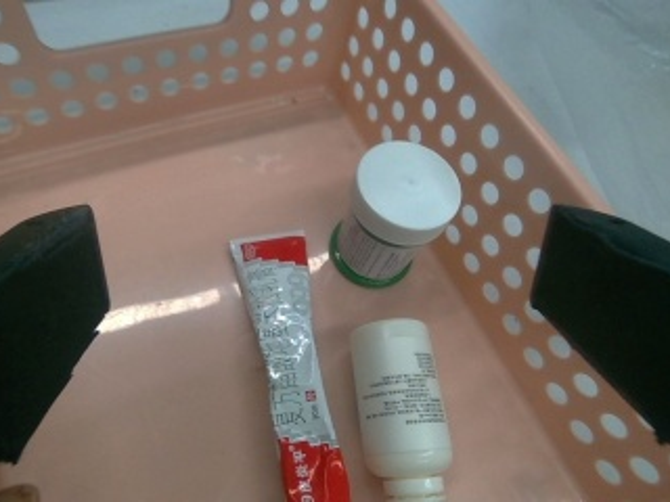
Which of point (388, 63) or point (421, 459) is the shorter distance from the camera? Point (421, 459)
Let me check the distance from the tube near (289, 350) to point (271, 467). 4.3 centimeters
Roughly how far is point (388, 63) from point (149, 300) in the actual scene? 14.8 centimeters
Identify whichever of point (149, 300) and point (486, 44) lies farther from the camera. Point (486, 44)
Determine whether point (275, 72) is positioned farther from the camera than point (524, 360). Yep
Depth reading at the tube near (289, 350)? 17.2 centimeters
What's the depth to point (271, 467)? 16.7 centimeters
